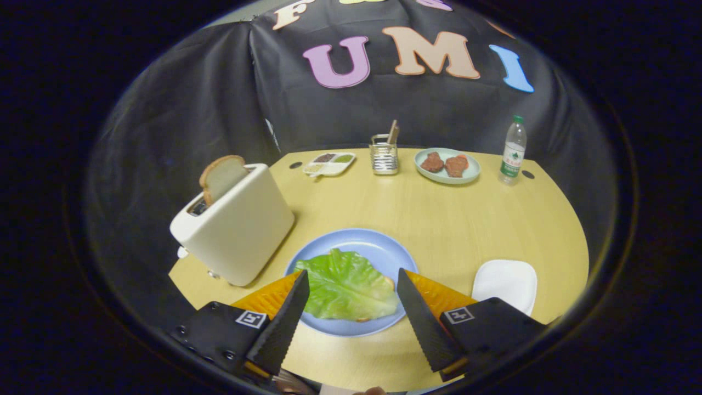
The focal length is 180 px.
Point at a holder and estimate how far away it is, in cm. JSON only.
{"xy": [384, 154], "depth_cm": 49.0}
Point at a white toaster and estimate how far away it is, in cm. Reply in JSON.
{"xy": [236, 224], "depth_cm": 24.0}
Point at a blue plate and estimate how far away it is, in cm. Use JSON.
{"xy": [357, 244], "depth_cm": 31.4}
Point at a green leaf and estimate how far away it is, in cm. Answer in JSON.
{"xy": [345, 282], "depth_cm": 24.1}
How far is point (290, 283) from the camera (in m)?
0.11
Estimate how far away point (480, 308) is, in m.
0.06
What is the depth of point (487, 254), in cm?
25.2
